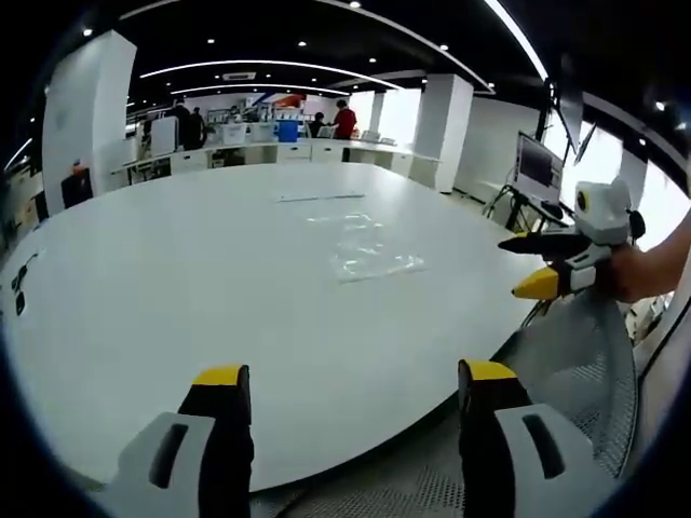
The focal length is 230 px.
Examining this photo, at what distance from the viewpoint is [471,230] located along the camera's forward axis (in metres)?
0.611

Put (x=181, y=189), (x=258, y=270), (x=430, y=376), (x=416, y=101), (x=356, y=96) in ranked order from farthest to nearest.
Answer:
(x=356, y=96) > (x=416, y=101) > (x=181, y=189) > (x=258, y=270) > (x=430, y=376)

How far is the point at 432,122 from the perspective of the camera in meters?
3.548

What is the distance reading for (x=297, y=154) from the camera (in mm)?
2326

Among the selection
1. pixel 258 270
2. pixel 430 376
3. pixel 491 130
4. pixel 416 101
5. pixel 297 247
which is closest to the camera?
pixel 430 376

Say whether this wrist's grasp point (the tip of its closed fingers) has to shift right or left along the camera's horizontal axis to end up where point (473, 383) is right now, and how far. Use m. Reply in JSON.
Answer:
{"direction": "right", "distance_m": 0.055}

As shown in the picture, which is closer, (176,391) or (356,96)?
(176,391)

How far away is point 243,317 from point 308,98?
686.2 cm

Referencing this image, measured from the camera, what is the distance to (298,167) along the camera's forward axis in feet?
3.247

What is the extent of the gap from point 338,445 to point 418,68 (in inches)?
217.51

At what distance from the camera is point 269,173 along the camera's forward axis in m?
0.852

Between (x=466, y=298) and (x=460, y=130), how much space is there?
14.640 ft

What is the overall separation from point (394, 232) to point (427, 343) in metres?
0.299

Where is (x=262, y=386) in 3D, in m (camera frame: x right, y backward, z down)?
(-0.083, -0.179, 0.119)

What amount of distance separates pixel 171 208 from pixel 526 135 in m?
1.255

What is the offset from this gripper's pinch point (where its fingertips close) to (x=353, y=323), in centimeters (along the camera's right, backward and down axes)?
(0.5, -14.3, 2.6)

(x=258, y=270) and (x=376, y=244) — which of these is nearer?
(x=258, y=270)

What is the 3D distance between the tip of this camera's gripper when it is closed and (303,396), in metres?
0.101

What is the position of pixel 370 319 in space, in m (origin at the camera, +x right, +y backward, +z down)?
(0.024, -0.276, 0.075)

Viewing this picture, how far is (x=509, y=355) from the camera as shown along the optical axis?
23.8 centimetres

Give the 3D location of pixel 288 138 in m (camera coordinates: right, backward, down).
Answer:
(-0.716, -2.281, -1.374)

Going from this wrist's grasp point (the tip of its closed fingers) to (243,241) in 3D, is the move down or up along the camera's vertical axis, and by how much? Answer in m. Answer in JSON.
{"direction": "up", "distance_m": 0.084}

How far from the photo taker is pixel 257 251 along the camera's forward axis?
1.205ft

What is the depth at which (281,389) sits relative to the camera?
0.181 meters

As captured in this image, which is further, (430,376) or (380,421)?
(430,376)

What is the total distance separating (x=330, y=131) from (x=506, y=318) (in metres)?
3.975

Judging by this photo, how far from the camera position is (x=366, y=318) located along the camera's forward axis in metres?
0.276
